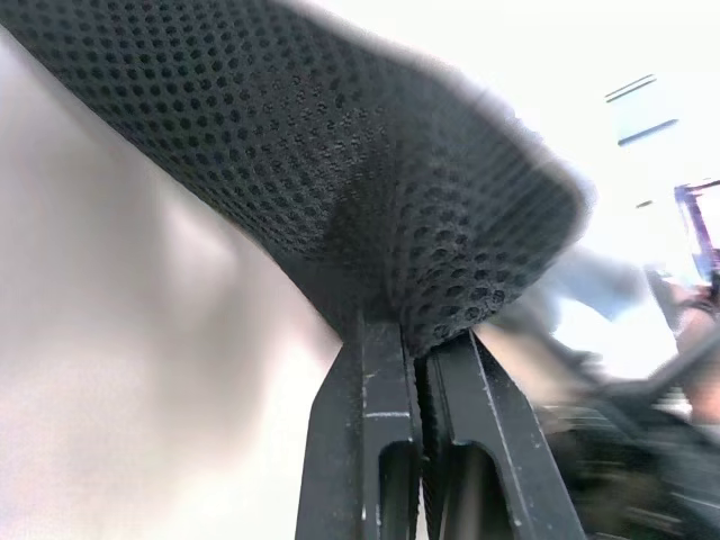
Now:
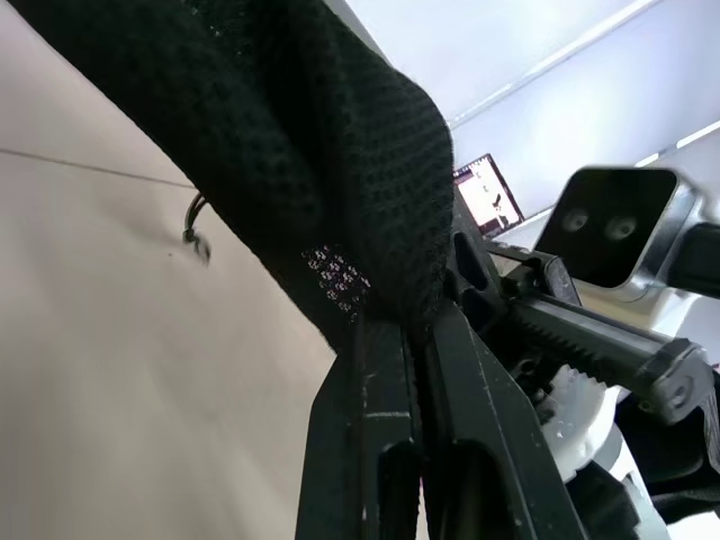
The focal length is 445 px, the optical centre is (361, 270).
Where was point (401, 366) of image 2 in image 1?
on the gripper
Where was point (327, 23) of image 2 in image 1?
moved
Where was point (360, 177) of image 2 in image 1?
moved
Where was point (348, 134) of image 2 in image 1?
moved
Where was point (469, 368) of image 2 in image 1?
on the gripper
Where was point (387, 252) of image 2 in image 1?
moved
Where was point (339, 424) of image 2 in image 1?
on the gripper
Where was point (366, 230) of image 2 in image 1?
moved
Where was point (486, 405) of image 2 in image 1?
on the gripper
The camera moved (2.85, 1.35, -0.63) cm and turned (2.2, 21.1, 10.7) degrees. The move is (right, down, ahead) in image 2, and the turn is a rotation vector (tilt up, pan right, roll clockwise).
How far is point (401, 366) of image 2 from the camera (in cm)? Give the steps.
Match in image 1: it moves with the camera, so can't triangulate
Depth by eye ~ 6.6 cm
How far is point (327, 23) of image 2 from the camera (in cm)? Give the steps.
Match in image 1: it moved, so can't triangulate
Depth by eye ~ 7.2 cm
